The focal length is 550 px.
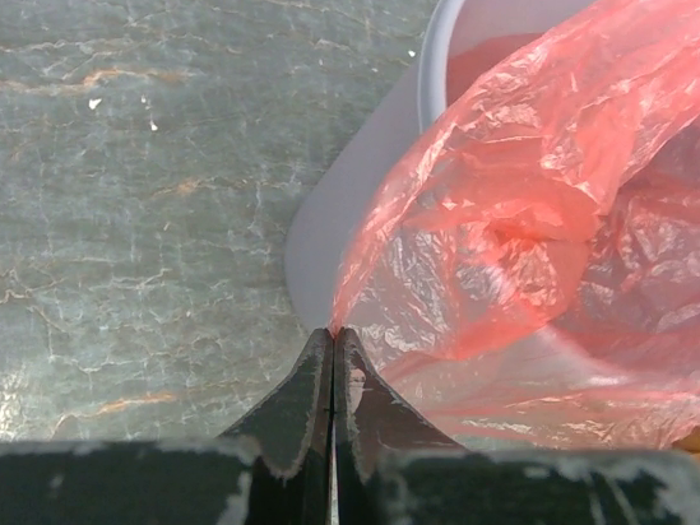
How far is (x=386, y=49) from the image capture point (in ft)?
1.89

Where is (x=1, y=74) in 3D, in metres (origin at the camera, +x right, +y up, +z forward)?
(-0.263, 0.142, 0.411)

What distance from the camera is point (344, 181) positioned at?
0.38 m

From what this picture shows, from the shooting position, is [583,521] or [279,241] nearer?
[583,521]

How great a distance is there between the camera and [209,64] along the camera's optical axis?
487mm

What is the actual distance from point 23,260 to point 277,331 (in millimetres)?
195

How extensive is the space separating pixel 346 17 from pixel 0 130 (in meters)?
0.34

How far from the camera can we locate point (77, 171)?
0.42m

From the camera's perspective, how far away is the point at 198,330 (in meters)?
0.43

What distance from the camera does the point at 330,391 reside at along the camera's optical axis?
0.341 feet

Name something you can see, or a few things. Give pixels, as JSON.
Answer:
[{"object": "film", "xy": [583, 221]}]

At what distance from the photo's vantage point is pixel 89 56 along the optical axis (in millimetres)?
443

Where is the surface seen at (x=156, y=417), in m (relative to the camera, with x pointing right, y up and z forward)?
(-0.143, -0.115, 0.402)

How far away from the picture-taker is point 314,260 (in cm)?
42.1

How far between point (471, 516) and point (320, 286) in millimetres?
393

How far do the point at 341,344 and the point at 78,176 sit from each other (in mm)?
364

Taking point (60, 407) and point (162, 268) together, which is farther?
point (162, 268)
